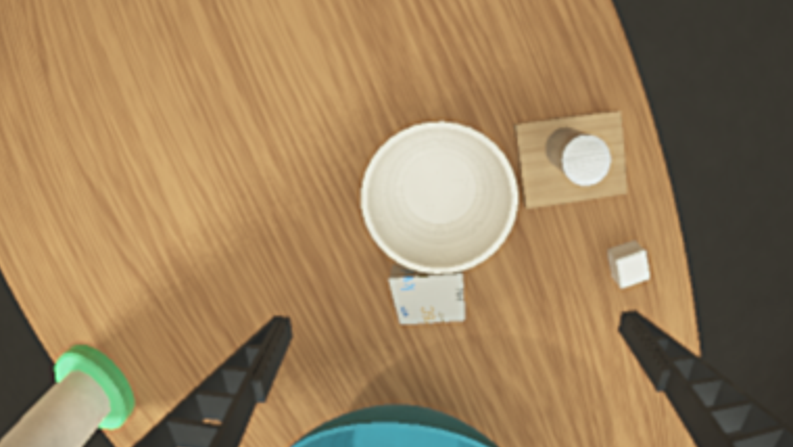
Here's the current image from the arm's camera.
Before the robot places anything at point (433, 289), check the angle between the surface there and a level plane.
27 deg
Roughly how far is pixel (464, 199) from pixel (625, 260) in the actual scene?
11.2 centimeters
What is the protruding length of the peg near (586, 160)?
4.3 centimeters
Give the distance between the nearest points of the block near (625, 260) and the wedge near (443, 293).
10.1 centimeters
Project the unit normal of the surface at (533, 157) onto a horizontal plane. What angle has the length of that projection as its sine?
2 deg
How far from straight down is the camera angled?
18 deg
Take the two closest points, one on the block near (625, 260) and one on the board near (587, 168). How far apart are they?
3.7 centimeters
